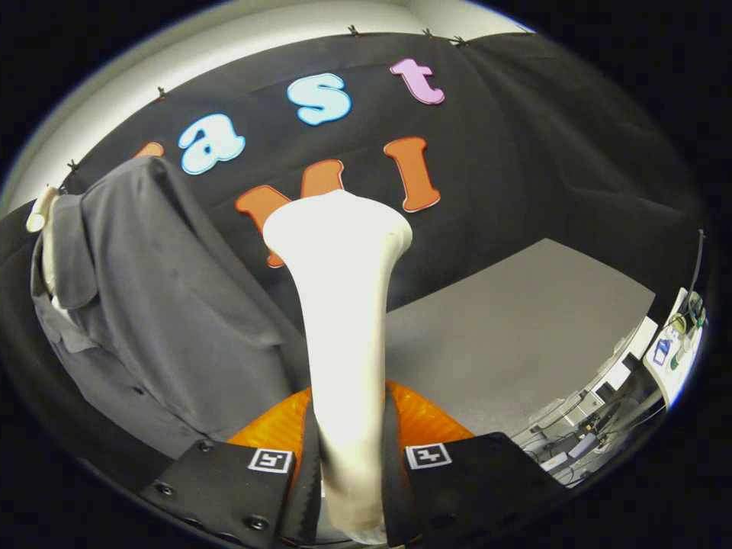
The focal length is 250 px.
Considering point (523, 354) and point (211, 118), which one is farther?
point (211, 118)

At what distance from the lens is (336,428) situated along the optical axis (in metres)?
0.093

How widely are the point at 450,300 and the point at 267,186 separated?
0.693 meters

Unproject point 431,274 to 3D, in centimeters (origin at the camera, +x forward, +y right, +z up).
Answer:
(109.4, 29.3, 0.0)

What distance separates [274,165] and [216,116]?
0.336 m

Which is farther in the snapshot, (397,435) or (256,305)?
(256,305)

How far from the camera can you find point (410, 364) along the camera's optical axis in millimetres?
323

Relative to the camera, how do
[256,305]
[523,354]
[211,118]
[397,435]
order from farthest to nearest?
1. [211,118]
2. [523,354]
3. [256,305]
4. [397,435]

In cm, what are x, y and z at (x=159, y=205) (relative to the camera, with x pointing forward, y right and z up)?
(14.1, -16.2, 6.6)

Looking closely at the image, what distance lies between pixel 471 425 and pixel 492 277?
33.8 centimetres

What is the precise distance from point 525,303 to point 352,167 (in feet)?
2.390

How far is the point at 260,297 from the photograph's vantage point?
206 millimetres

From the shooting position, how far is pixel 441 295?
1.478 ft

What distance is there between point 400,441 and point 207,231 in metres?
0.216

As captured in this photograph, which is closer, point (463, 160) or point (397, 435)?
point (397, 435)

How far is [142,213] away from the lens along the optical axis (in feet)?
0.442

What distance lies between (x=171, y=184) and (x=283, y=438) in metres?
0.226

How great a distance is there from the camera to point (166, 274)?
15.6 centimetres

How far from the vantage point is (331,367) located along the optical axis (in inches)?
4.14

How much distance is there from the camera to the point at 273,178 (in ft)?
2.429

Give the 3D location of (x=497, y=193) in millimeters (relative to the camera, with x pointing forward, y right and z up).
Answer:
(971, 603, 427)

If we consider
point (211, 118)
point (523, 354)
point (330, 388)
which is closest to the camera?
point (330, 388)

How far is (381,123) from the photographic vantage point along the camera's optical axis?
0.755 metres
